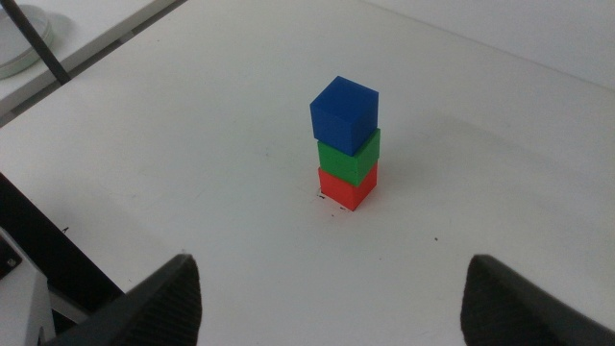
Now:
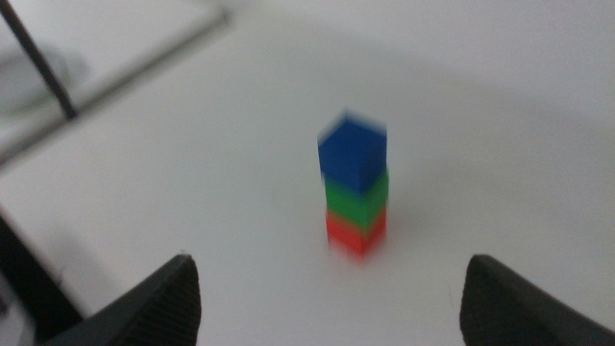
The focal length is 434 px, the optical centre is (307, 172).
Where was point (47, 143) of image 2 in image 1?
[41, 106]
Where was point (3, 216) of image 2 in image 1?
[6, 181]
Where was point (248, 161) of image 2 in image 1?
[242, 120]
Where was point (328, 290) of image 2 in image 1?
[323, 243]
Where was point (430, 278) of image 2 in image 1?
[419, 229]
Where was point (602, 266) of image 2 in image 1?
[580, 214]
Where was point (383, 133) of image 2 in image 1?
[375, 97]
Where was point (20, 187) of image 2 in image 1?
[20, 152]
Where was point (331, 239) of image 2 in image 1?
[324, 195]
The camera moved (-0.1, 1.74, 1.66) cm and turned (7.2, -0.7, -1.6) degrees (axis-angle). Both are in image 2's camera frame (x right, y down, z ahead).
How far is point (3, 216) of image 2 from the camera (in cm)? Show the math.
Match in image 1: (6, 181)
Lens distortion: small
Without the rotation = (6, 181) rotated by (-7.2, 0.7, 1.6) degrees = (10, 227)
Shift in y = 227 - 216 = 11 px
Pixels from centre = 227 - 172 = 55 px
Depth = (focal length · move down - pixels from centre · move ahead) / shift = (434 · 1.74 - 55 · 1.66) / 11 = (755.16 - 91.3) / 11 = 663.86 / 11 = 60.4 cm
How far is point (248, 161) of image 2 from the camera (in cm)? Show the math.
Match in image 1: (242, 120)
Lens distortion: small
Without the rotation = (242, 120) rotated by (-7.2, 0.7, 1.6) degrees = (249, 173)
Shift in y = 173 - 161 = 12 px
Pixels from centre = 173 - 172 = 1 px
Depth = (focal length · move down - pixels from centre · move ahead) / shift = (434 · 1.74 - 1 · 1.66) / 12 = (755.16 - 1.66) / 12 = 753.5 / 12 = 62.8 cm
